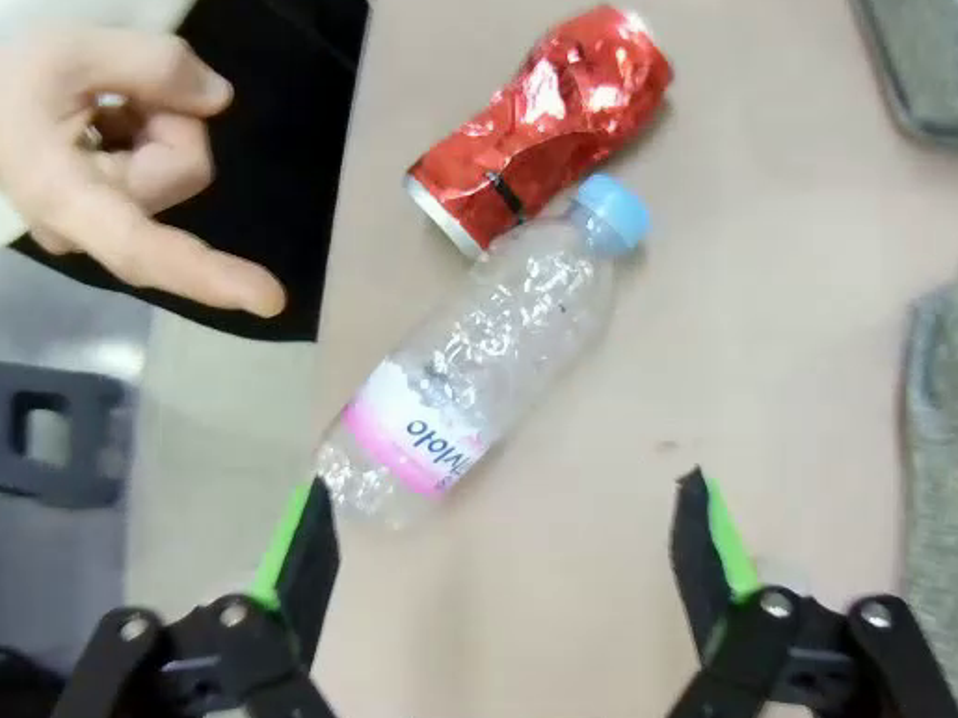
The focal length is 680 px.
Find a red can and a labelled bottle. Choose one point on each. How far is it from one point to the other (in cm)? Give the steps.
Red can: pixel (544, 119), depth ~ 27.8 cm
Labelled bottle: pixel (488, 352), depth ~ 25.8 cm
Offset across the image ~ 10.1 cm
Depth offset = 27.8 - 25.8 = 2.0 cm
Distance = sqrt(offset across the image**2 + depth offset**2) = sqrt(10.1**2 + 2.0**2) = 10.3 cm
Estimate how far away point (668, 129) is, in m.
0.296
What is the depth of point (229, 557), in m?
1.361
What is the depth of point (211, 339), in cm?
152.7
